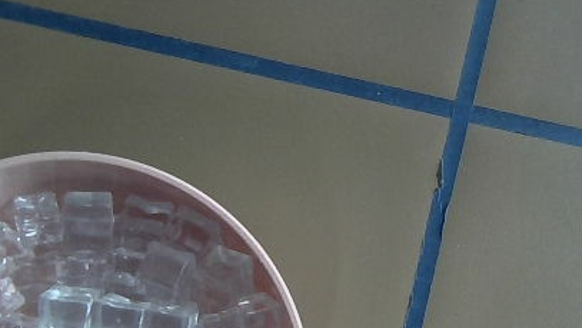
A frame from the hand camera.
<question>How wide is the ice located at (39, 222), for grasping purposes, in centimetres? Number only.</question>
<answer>2.1</answer>
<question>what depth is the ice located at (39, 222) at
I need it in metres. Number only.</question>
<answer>0.315</answer>
